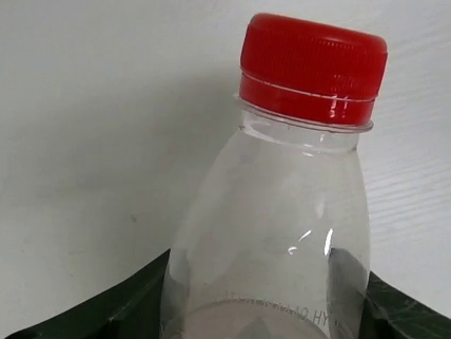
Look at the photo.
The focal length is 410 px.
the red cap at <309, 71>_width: 0.019 metres.
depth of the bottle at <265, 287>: 0.094 metres.
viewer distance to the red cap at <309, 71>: 0.085 metres.
